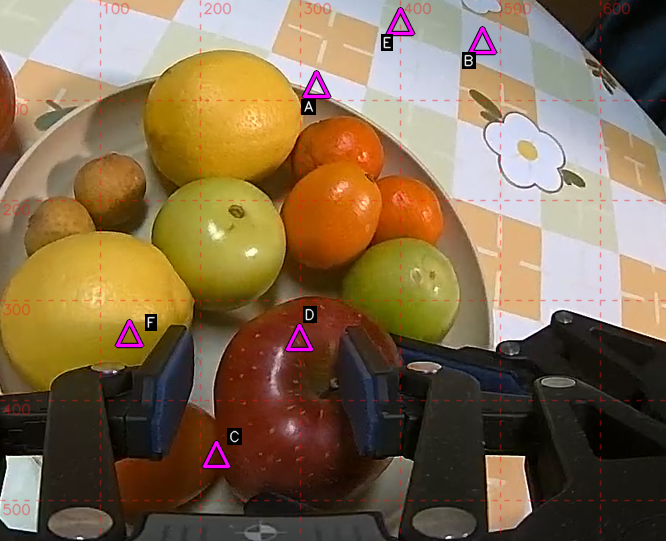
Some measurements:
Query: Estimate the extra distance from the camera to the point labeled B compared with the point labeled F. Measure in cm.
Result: 20.8
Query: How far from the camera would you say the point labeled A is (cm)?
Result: 30.8
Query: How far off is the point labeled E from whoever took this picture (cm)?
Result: 35.8
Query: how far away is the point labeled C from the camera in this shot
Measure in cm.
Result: 16.3
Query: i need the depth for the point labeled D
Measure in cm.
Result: 16.4
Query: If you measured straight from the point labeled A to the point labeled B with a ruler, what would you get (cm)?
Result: 13.9
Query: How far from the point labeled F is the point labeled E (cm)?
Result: 27.3
